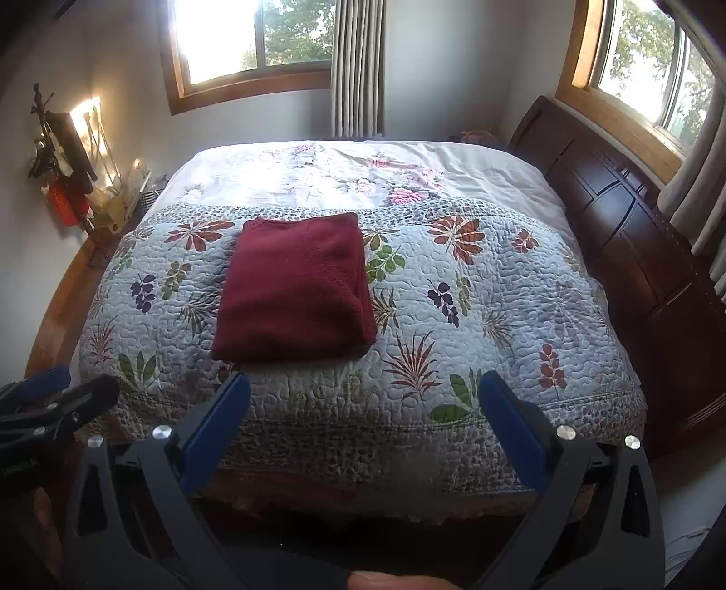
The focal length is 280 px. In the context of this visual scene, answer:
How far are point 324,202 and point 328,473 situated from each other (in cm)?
97.3

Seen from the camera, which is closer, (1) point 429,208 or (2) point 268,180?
(1) point 429,208

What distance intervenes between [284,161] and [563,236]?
4.561ft

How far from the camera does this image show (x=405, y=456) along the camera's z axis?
374 mm

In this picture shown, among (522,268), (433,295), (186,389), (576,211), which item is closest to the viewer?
(186,389)

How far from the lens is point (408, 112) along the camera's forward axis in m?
1.782

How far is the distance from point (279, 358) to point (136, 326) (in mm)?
313

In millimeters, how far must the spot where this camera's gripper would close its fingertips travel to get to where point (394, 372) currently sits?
278

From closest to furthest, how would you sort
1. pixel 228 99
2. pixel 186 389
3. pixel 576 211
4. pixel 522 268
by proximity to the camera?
pixel 186 389 → pixel 522 268 → pixel 576 211 → pixel 228 99

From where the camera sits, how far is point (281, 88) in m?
1.655

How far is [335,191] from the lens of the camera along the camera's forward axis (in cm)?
112.8

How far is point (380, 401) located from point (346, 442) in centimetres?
8.3

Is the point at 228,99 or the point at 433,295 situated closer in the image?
the point at 433,295

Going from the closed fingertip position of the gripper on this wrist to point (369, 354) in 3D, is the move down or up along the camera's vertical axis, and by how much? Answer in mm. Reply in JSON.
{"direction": "down", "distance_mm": 48}

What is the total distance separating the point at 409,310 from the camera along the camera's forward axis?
1.495 ft

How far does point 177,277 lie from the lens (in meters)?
0.467

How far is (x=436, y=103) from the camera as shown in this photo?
5.618ft

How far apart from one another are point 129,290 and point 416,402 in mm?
586

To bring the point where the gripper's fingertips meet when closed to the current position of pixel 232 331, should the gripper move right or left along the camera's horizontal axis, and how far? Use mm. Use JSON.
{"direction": "left", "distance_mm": 190}

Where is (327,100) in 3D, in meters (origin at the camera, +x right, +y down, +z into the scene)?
(-0.292, -1.541, 1.774)

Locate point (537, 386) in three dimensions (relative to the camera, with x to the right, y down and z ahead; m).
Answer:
(0.345, 0.179, 0.458)

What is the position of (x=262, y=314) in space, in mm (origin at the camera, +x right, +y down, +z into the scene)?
(-146, 24, 376)

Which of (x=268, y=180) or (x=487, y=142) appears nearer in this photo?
(x=268, y=180)

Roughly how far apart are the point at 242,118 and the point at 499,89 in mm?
2100

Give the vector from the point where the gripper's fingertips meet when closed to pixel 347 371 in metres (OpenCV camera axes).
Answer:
(-0.026, 0.069, 0.257)

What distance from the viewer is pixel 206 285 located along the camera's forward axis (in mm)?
468

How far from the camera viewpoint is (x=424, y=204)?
0.752 metres
